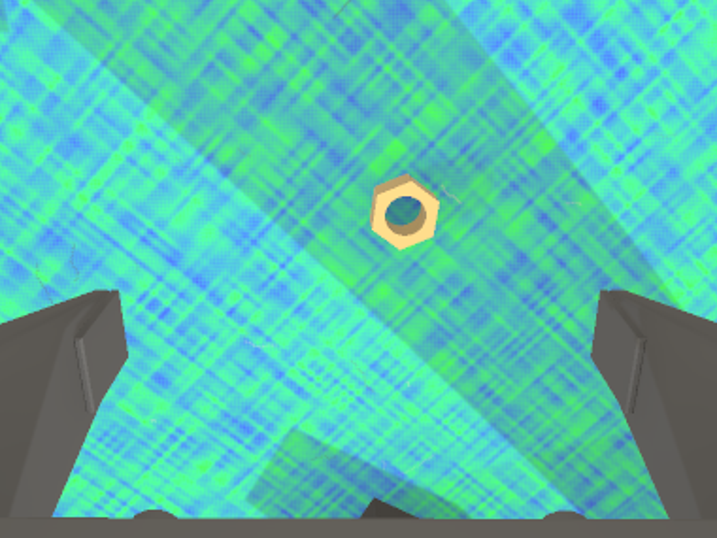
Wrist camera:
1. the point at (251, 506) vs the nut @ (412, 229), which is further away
The point at (251, 506) is the more distant one.
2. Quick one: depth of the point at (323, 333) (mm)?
Close to 217 millimetres.
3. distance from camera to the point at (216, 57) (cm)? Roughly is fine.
Looks like 18 centimetres.
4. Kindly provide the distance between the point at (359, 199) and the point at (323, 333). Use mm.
Around 49 millimetres.
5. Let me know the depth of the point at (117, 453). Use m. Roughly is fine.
Estimated at 0.23 metres.
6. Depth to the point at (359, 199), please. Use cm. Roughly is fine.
I'd say 20 centimetres.
